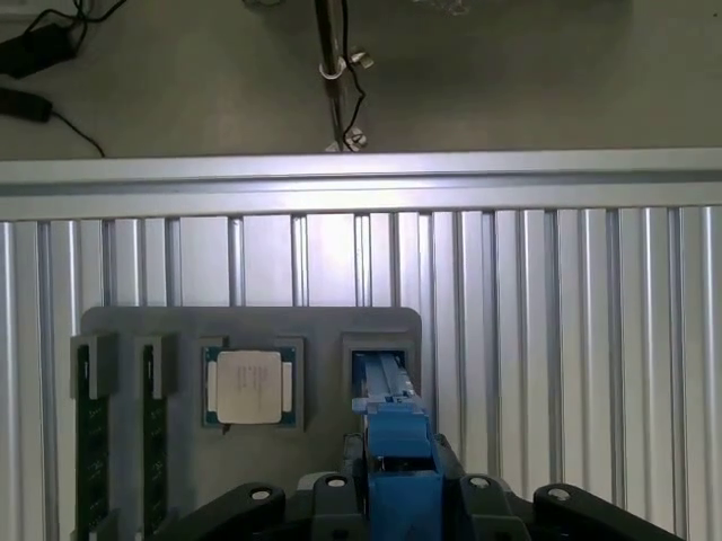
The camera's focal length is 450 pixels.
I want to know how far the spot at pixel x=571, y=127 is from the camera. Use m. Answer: ~1.142 meters.
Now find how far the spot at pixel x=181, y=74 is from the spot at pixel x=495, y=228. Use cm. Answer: ~112.2 centimeters.
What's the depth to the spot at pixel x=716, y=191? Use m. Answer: ~0.284 meters.
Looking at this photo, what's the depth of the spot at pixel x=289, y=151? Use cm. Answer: ~112.7 centimeters.
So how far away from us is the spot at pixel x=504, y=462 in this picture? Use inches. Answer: ~11.0 inches.
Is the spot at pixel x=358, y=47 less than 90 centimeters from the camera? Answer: Nope.
